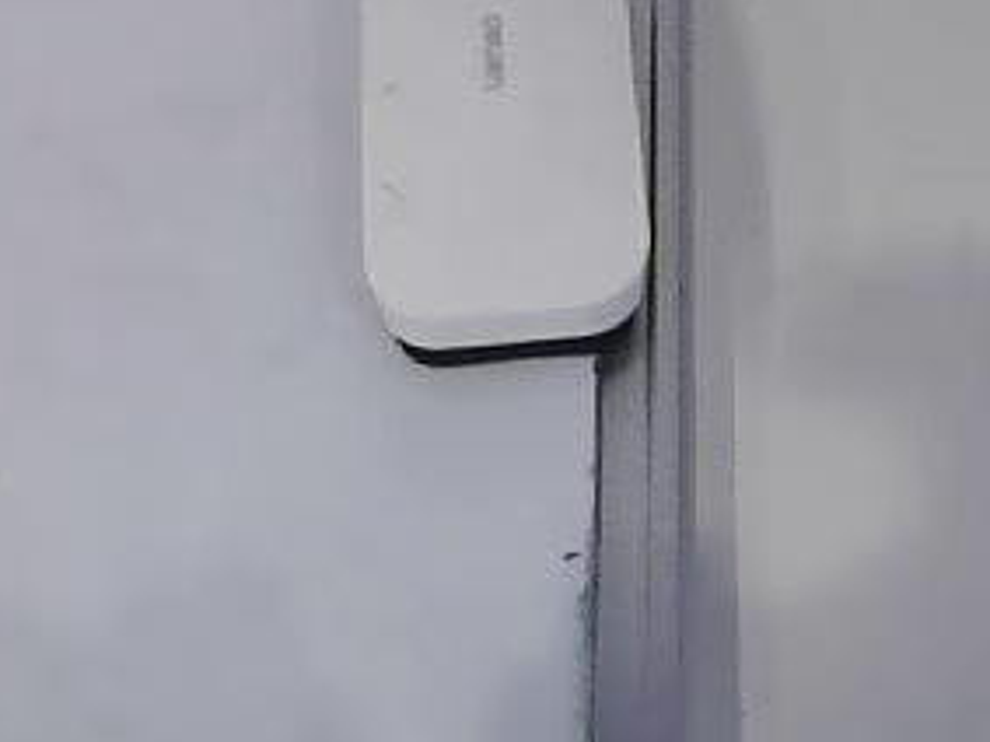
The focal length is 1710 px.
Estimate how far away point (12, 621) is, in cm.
36.5
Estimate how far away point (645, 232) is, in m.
0.369
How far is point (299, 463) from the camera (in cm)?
37.7
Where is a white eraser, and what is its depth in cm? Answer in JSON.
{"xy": [505, 187], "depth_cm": 37.6}
